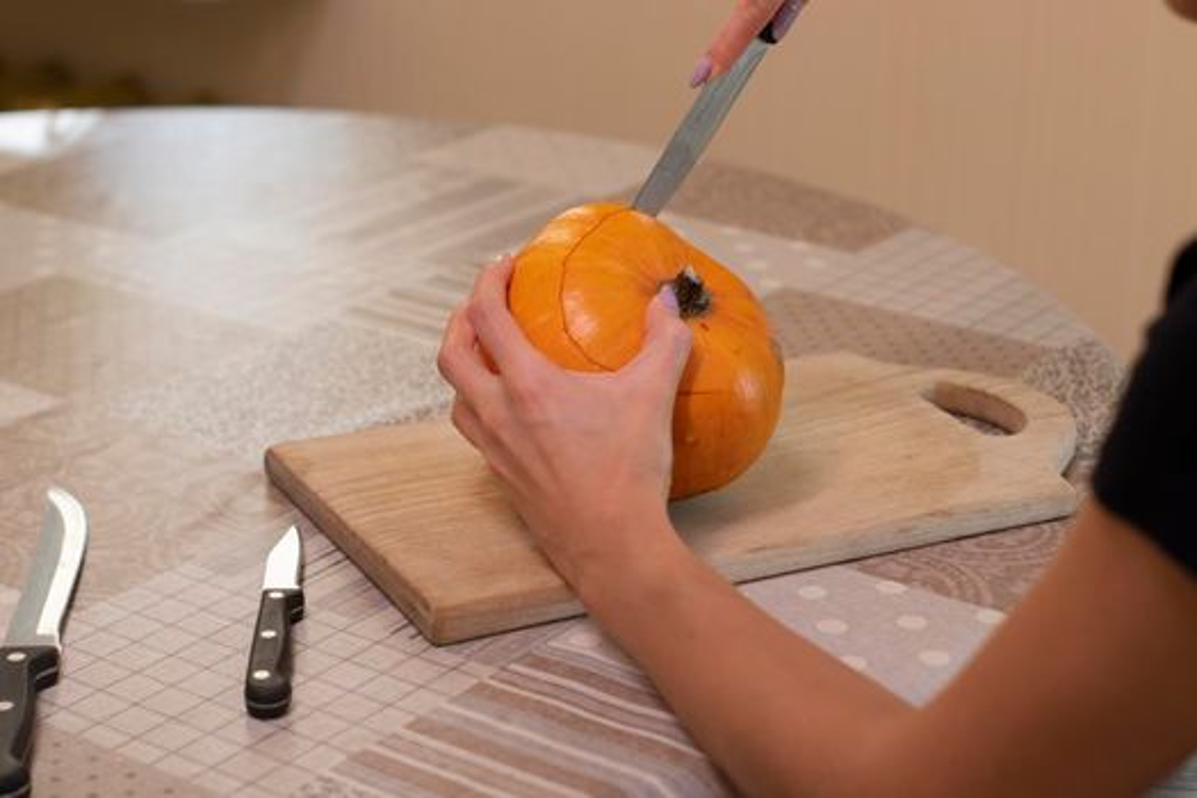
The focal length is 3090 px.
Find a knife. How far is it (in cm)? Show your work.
Location: (274, 630)
Endpoints: (263, 717), (292, 527)
Size in the image = sqrt((292 - 263)^2 + (717 - 527)^2) = 192 px
Physical size: about 10.1 cm
Depth = focal length * physical size / size in the image = 3090 * 10.1 / 192 = 162.5 cm
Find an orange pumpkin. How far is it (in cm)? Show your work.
Location: (609, 329)
Endpoints: (548, 226), (769, 436)
Size in the image = sqrt((769 - 548)^2 + (436 - 226)^2) = 305 px
Physical size: about 17.3 cm
Depth = focal length * physical size / size in the image = 3090 * 17.3 / 305 = 175.3 cm
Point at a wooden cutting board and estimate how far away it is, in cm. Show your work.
Location: (753, 525)
Endpoints: (329, 532), (1075, 443)
Size in the image = sqrt((1075 - 329)^2 + (532 - 443)^2) = 751 px
Physical size: about 44.0 cm
Depth = focal length * physical size / size in the image = 3090 * 44.0 / 751 = 181.0 cm
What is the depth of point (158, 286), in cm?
219.7
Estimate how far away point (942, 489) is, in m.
1.815
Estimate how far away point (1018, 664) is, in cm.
139.8
